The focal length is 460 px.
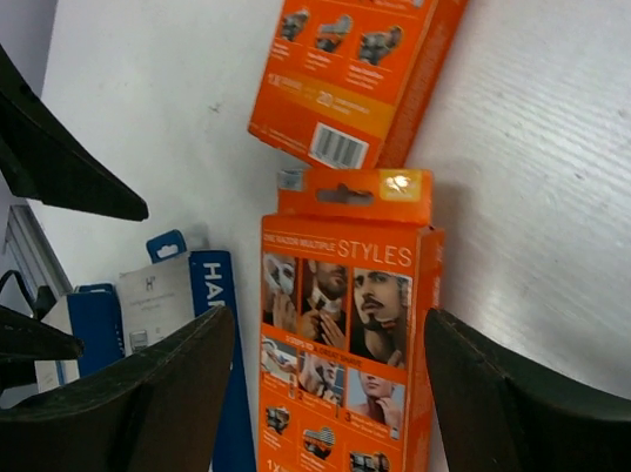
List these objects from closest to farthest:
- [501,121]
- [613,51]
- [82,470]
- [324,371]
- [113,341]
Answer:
[82,470]
[613,51]
[501,121]
[324,371]
[113,341]

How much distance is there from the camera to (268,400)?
253 mm

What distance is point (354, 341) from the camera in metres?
0.207

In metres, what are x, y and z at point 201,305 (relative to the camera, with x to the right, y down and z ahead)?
(-0.074, 0.046, 0.304)

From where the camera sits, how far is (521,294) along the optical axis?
189 millimetres

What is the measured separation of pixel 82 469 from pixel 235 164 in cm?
28.0

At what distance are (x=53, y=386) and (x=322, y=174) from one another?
304mm

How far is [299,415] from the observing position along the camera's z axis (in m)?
0.234

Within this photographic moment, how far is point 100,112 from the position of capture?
19.53 inches

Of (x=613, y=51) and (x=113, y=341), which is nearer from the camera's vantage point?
(x=613, y=51)

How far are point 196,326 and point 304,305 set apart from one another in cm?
10.9

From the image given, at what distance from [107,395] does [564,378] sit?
0.082 meters

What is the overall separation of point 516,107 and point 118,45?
414 millimetres

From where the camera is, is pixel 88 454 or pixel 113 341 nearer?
pixel 88 454

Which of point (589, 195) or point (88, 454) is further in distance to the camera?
point (589, 195)

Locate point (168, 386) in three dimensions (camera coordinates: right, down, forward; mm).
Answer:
(-30, 31, 93)

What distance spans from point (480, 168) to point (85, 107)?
18.79 inches

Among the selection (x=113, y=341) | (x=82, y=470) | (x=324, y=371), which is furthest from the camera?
(x=113, y=341)

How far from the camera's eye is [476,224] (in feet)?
0.666

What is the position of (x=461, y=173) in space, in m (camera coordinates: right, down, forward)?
(0.066, -0.028, 0.209)

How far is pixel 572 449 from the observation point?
54 millimetres

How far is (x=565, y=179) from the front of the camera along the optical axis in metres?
0.178

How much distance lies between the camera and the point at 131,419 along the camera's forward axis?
76mm
